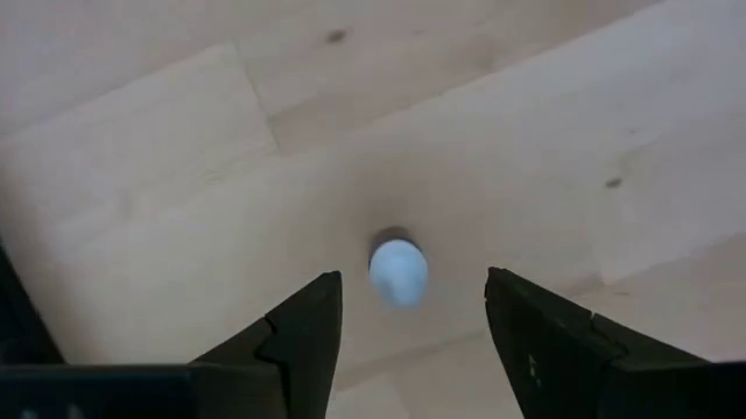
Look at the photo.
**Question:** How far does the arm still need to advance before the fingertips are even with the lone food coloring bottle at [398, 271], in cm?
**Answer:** 1.3 cm

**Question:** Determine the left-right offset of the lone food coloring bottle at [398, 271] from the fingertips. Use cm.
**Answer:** left: 0.3 cm

